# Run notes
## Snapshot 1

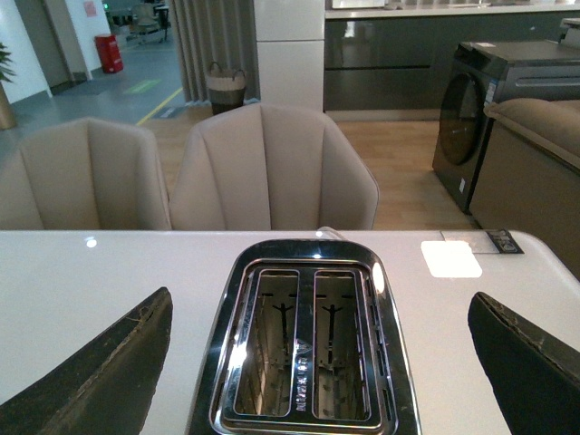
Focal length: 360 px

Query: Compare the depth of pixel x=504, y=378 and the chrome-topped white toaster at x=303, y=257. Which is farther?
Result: The chrome-topped white toaster at x=303, y=257.
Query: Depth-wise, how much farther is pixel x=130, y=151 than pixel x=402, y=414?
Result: 59 centimeters.
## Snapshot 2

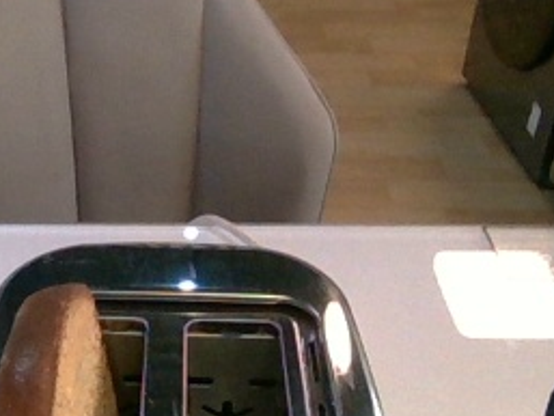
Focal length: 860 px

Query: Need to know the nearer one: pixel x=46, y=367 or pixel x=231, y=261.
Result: Pixel x=46, y=367.
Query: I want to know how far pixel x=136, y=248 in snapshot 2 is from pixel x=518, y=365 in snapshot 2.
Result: 35 centimeters.
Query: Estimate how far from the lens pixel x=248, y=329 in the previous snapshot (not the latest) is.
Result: 29 centimeters.
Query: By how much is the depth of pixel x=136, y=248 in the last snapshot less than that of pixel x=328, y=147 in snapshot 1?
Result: 50 centimeters.
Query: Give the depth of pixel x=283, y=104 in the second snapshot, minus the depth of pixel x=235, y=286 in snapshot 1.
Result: 53 centimeters.
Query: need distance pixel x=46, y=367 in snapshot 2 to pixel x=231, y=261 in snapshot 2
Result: 13 centimeters.
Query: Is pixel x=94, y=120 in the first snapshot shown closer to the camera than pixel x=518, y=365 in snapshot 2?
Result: No.
